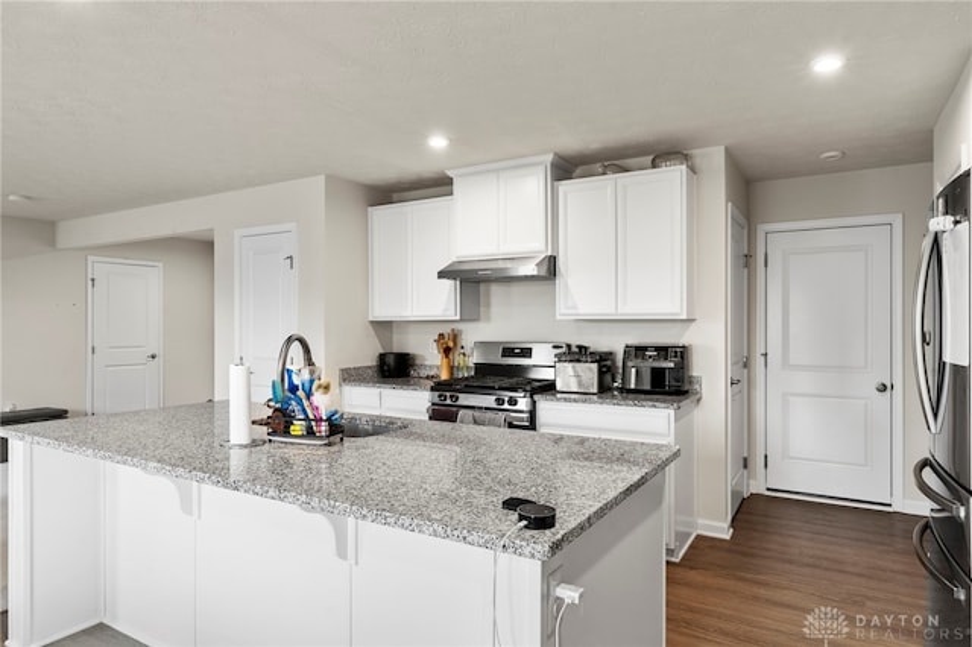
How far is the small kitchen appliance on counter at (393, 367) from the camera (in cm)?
477.7
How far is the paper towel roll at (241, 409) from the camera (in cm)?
202.3
